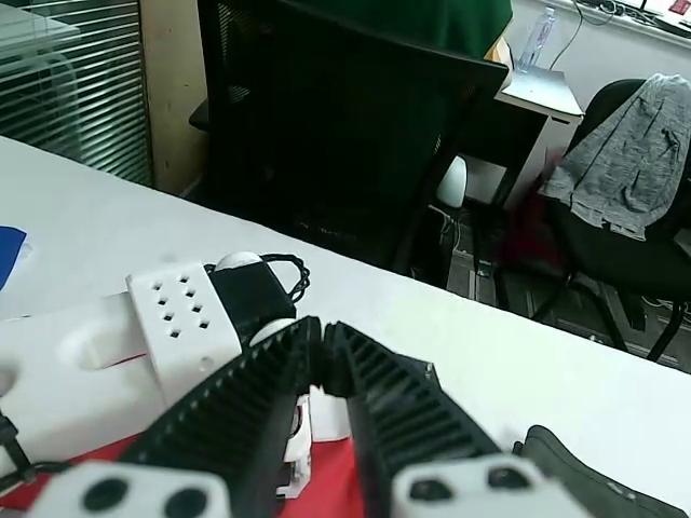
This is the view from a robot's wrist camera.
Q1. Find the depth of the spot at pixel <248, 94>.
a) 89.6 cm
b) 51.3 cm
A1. a

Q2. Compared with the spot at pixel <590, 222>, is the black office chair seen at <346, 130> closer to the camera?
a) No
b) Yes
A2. b

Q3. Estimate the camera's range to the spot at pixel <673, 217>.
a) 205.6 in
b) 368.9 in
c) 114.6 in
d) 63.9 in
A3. d

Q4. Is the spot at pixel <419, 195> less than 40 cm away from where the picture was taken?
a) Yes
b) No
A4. b

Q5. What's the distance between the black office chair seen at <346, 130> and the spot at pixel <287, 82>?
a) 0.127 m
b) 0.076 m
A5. a

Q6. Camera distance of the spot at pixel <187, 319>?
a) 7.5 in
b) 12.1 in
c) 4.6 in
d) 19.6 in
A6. a

